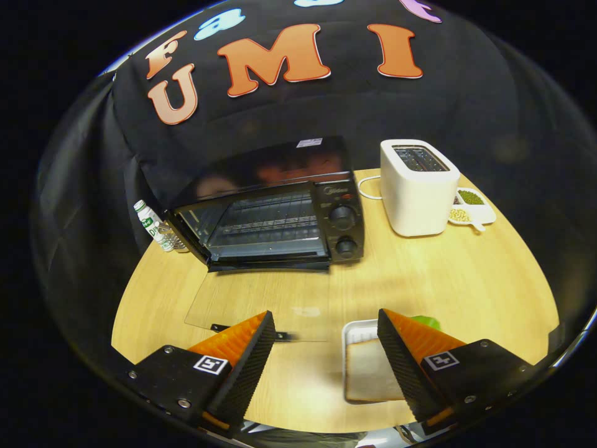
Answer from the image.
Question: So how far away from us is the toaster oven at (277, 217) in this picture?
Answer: 0.453 m from the camera.

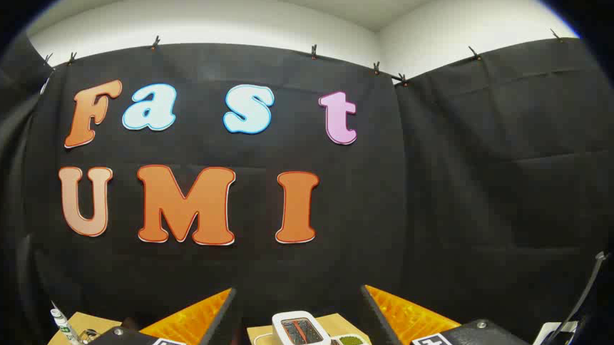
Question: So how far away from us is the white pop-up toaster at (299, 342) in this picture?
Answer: 0.407 m from the camera.

